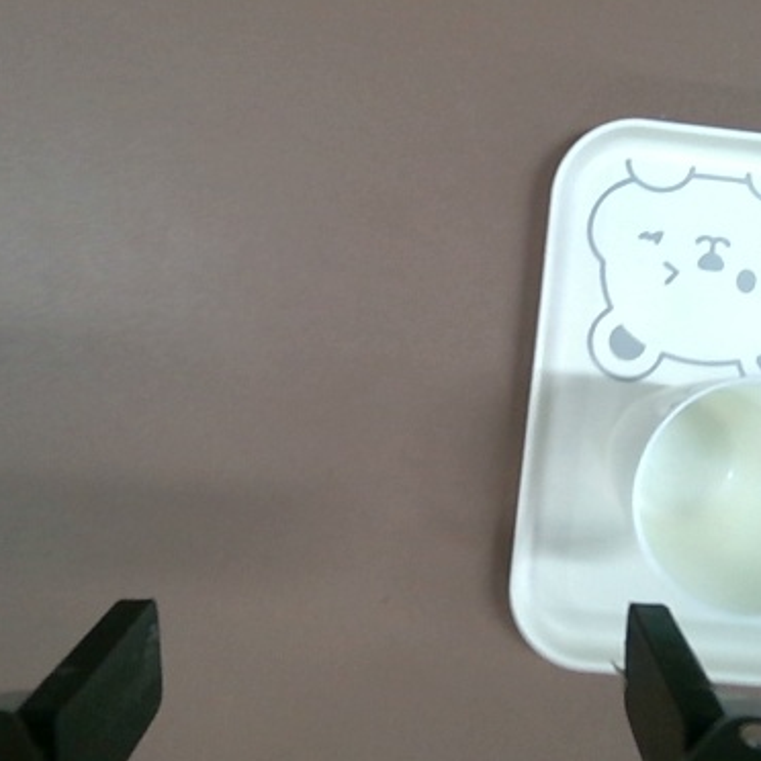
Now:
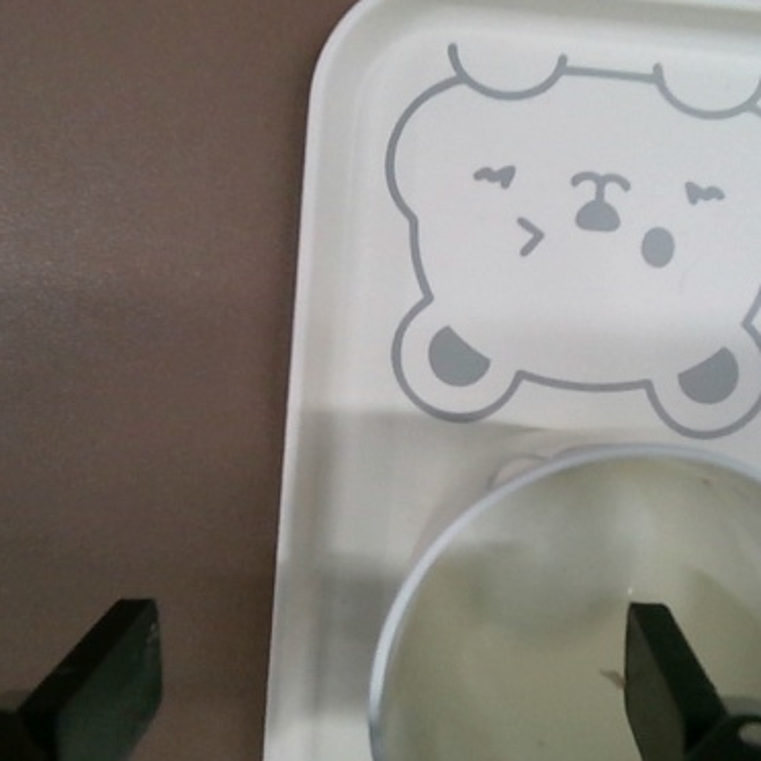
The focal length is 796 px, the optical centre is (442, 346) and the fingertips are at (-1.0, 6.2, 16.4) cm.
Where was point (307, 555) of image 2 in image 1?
[536, 459]
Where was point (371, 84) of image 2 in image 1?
[581, 183]
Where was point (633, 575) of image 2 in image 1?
[730, 473]
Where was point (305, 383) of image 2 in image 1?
[540, 356]
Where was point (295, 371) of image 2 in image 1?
[537, 348]
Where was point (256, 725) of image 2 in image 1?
[504, 559]
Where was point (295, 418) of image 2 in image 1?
[536, 376]
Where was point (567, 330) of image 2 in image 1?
[691, 328]
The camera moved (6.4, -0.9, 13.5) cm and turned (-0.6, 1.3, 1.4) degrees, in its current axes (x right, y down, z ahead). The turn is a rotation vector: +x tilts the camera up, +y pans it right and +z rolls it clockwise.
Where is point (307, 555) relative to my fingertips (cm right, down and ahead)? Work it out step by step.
Match in image 1: (536, 459)
Lens distortion: small
With the camera's turn undone = (536, 459) rotated by (0.6, -1.3, -1.4) degrees = (520, 448)
Parallax in x = 520 − 307 = 213 px
Pixels from centre = 520 − 442 = 78 px
Depth = (focal length × move right − pixels from centre × move ahead) ÷ parallax = (796 × 6.4 − 78 × 13.5) ÷ 213 = (5094.4 − 1053) ÷ 213 = 4041.4 ÷ 213 = 19.0 cm
Right of the camera = (x − centre x) × depth ÷ focal length = (307 − 442) × 19.0 ÷ 796 = -3.2 cm
Down from the camera = (y − centre y) × depth ÷ focal length = (555 − 346) × 19.0 ÷ 796 = 5.0 cm
Offset = (right, down, depth) − fingertips = (-3.2, 5.0, 19.0) − (-1.0, 6.2, 16.4) = (-2.2, -1.2, 2.6) cm
If I closed now, would that point be between the fingertips? no
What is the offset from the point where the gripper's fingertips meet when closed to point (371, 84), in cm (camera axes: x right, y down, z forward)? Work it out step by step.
Match in image 1: (581, 183)
Lens distortion: small
With the camera's turn undone = (581, 183) rotated by (0.6, -1.3, -1.4) degrees = (559, 172)
Parallax in x = 559 − 371 = 188 px
Pixels from centre = 559 − 442 = 117 px
Depth = (focal length × move right − pixels from centre × move ahead) ÷ parallax = (796 × 6.4 − 117 × 13.5) ÷ 188 = (5094.4 − 1579.5) ÷ 188 = 3514.9 ÷ 188 = 18.7 cm
Right of the camera = (x − centre x) × depth ÷ focal length = (371 − 442) × 18.7 ÷ 796 = -1.7 cm
Down from the camera = (y − centre y) × depth ÷ focal length = (84 − 346) × 18.7 ÷ 796 = -6.2 cm
Offset = (right, down, depth) − fingertips = (-1.7, -6.2, 18.7) − (-1.0, 6.2, 16.4) = (-0.7, -12.4, 2.3) cm
If I closed now, would that point be between the fingertips? no
